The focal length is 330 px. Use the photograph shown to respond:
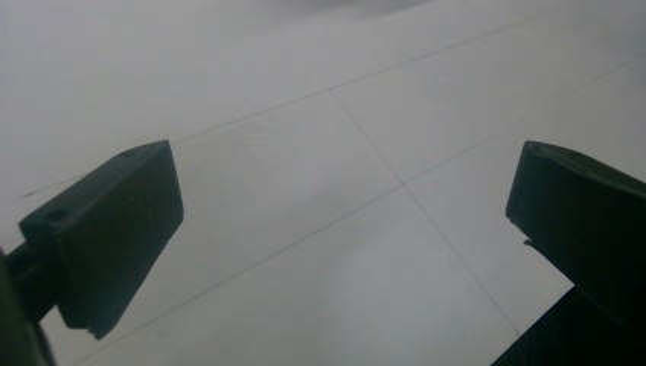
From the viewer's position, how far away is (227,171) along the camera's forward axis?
0.204 metres

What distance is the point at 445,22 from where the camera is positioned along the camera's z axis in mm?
321

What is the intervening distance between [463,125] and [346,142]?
0.098 m

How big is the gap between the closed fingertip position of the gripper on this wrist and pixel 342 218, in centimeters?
9.7

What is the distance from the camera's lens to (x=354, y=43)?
0.283m

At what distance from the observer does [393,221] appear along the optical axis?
20.6cm

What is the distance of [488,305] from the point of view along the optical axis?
0.190 m

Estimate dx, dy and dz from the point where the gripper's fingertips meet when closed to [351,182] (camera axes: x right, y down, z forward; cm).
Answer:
(1.3, 0.4, 10.7)

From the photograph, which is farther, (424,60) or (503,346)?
(424,60)

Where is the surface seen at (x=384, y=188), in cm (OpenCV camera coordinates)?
(4.0, 0.3, 21.7)

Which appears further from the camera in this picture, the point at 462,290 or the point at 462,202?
the point at 462,202

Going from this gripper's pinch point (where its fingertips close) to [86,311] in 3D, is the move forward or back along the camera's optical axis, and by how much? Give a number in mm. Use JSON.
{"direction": "back", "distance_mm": 51}

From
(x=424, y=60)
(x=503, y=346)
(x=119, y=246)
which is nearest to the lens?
(x=119, y=246)

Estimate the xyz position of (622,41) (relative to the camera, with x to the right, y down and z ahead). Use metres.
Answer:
(0.325, -0.153, 0.357)

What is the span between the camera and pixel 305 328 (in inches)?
6.60

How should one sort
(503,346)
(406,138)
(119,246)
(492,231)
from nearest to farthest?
(119,246)
(503,346)
(492,231)
(406,138)

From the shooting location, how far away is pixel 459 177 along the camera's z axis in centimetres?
23.2

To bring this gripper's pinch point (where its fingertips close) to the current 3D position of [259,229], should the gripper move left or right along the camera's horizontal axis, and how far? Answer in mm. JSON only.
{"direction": "left", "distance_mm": 41}

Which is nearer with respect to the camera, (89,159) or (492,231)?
(89,159)

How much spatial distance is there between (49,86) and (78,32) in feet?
0.173

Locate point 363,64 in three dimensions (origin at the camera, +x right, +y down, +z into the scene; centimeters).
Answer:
(3.3, -9.8, 27.2)

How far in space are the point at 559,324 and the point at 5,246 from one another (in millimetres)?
300

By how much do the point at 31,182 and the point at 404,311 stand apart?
0.216 metres

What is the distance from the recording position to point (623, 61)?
0.339 m

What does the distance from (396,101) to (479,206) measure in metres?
0.099

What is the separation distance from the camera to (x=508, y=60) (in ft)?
1.009

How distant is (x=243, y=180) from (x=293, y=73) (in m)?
0.101
